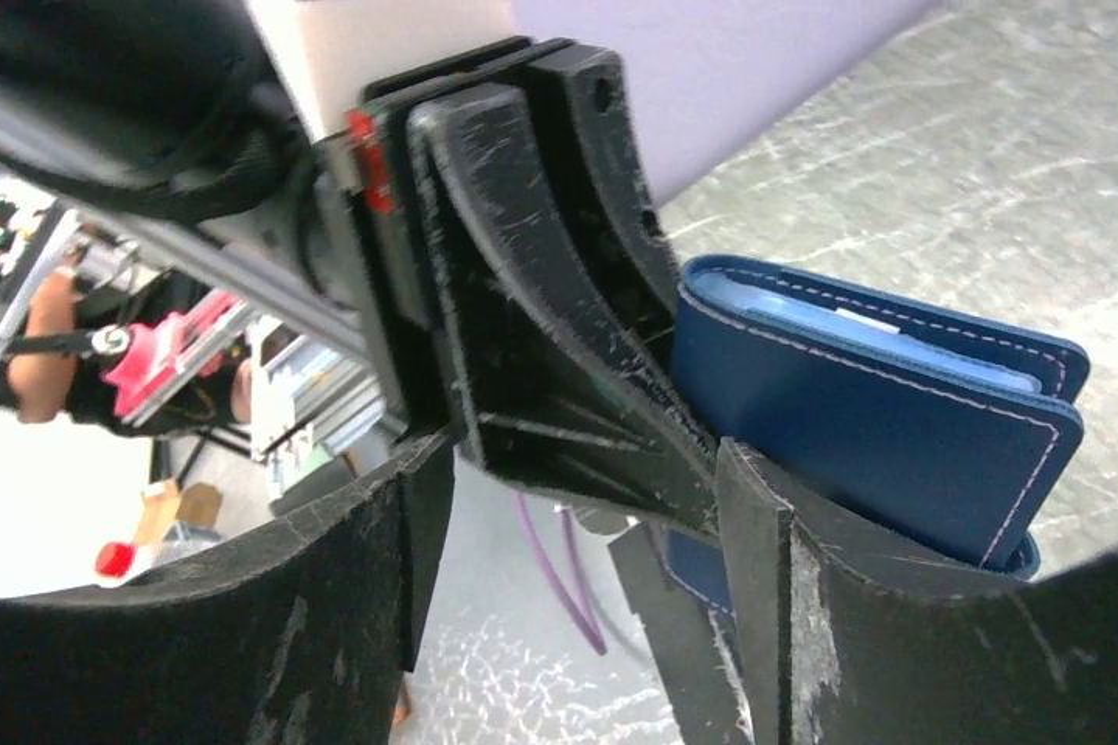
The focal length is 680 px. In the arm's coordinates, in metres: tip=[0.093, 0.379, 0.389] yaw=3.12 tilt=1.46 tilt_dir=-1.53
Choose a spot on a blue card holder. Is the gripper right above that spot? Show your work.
Blue card holder: pixel (901, 396)
Spot straight below the gripper: (648, 497)
Error right in the picture ≈ 0.066 m
Error up in the picture ≈ -0.005 m, ignoring height (the point only appears above the landing spot because of the viewpoint)
Picture right, in the arm's axes = (cos(yaw), sin(yaw)) = (cos(3.12), sin(3.12)) = (-1.000, 0.022)
Picture up, in the arm's axes = (-sin(yaw), cos(yaw)) = (-0.022, -1.000)
Move = error right × picture right + error up × picture up = 0.066 × (-1.000, 0.022) + (-0.005) × (-0.022, -1.000) = (-0.066, 0.006) m
New position = tip + move = (0.093, 0.379) + (-0.066, 0.006) = (0.027, 0.385) m
Length of the move = √((-0.066)² + 0.006²) = 0.066 m
Lined up (within 0.02 m)? 0.066 ≥ 0.02, so no
